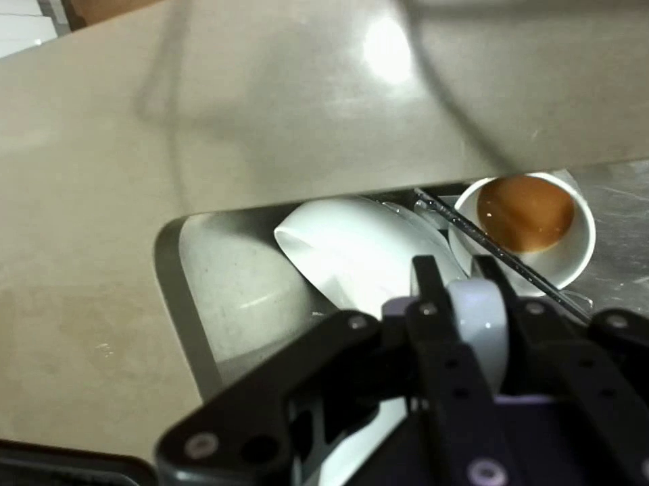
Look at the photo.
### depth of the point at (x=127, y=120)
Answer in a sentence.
The estimated depth of the point at (x=127, y=120) from the camera is 24.8 cm.

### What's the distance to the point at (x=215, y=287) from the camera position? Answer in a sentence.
In camera coordinates, the point at (x=215, y=287) has a depth of 32.0 cm.

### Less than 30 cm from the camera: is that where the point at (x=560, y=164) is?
Yes

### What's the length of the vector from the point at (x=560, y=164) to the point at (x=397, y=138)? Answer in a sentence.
The distance separating the point at (x=560, y=164) and the point at (x=397, y=138) is roughly 6.1 cm.

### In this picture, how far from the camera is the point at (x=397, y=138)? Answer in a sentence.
The distance from the camera to the point at (x=397, y=138) comes out to 19.2 cm.

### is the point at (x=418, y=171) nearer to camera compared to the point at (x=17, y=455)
Yes

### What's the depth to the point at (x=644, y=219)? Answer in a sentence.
The scene depth at the point at (x=644, y=219) is 33.0 cm.

